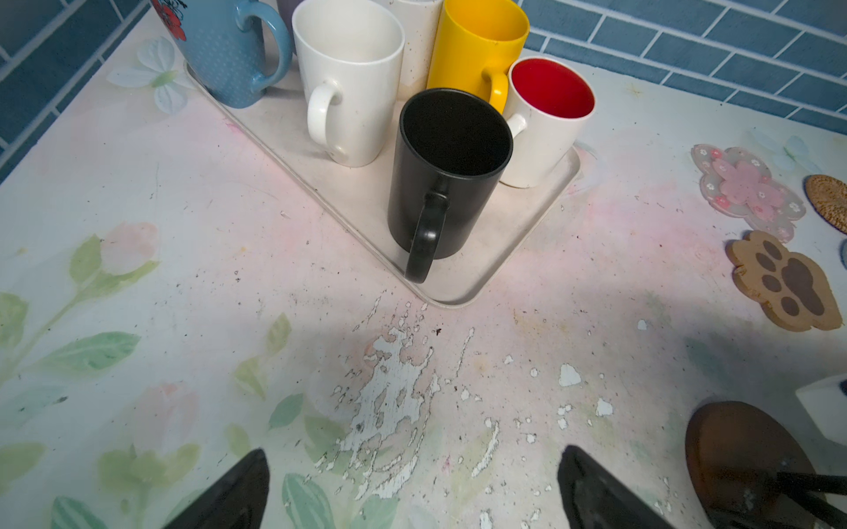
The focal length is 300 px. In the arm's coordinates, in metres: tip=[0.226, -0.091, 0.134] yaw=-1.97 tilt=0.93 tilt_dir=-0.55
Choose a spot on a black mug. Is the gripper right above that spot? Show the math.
Black mug: at (454, 138)
Spot straight below the gripper: (378, 440)
Offset right in the image ≈ 0.047 m
Offset up in the image ≈ 0.213 m
Image right, in the arm's axes = (cos(yaw), sin(yaw)) = (cos(-1.97), sin(-1.97)) = (-0.389, -0.921)
Image up, in the arm's axes = (-sin(yaw), cos(yaw)) = (0.921, -0.389)
Move = offset right × image right + offset up × image up = 0.047 × (-0.389, -0.921) + 0.213 × (0.921, -0.389) = (0.178, -0.126) m
Target = tip + move = (0.226, -0.091) + (0.178, -0.126) = (0.404, -0.217) m
Distance to move = √(0.178² + (-0.126)²) = 0.218 m
Lined up (within 0.02 m)? 0.218 ≥ 0.02, so no
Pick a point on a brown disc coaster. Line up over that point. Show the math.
Brown disc coaster: at (739, 447)
Spot straight below the gripper: (378, 440)
Offset right in the image ≈ 0.297 m
Offset up in the image ≈ -0.006 m
Image right, in the arm's axes = (cos(yaw), sin(yaw)) = (cos(-1.97), sin(-1.97)) = (-0.389, -0.921)
Image up, in the arm's axes = (-sin(yaw), cos(yaw)) = (0.921, -0.389)
Move = offset right × image right + offset up × image up = 0.297 × (-0.389, -0.921) + (-0.006) × (0.921, -0.389) = (-0.121, -0.271) m
Target = tip + move = (0.226, -0.091) + (-0.121, -0.271) = (0.105, -0.362) m
Distance to move = √((-0.121)² + (-0.271)²) = 0.297 m
Lined up before moving (within 0.02 m)? 0.297 ≥ 0.02, so no
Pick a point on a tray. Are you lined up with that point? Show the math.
Tray: at (351, 191)
Spot straight below the gripper: (378, 440)
Offset right in the image ≈ -0.037 m
Offset up in the image ≈ 0.204 m
Image right, in the arm's axes = (cos(yaw), sin(yaw)) = (cos(-1.97), sin(-1.97)) = (-0.389, -0.921)
Image up, in the arm's axes = (-sin(yaw), cos(yaw)) = (0.921, -0.389)
Move = offset right × image right + offset up × image up = -0.037 × (-0.389, -0.921) + 0.204 × (0.921, -0.389) = (0.202, -0.045) m
Target = tip + move = (0.226, -0.091) + (0.202, -0.045) = (0.428, -0.136) m
Distance to move = √(0.202² + (-0.045)²) = 0.207 m
Lined up (within 0.02 m)? 0.207 ≥ 0.02, so no
